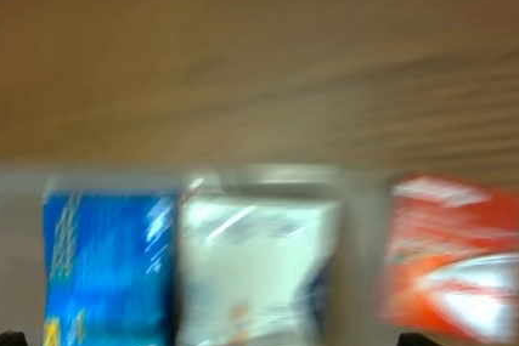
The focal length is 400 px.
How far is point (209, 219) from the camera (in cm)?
22.3
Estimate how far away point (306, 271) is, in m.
0.22
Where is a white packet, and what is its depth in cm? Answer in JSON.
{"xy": [255, 240], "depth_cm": 22.0}
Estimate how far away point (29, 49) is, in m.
0.28
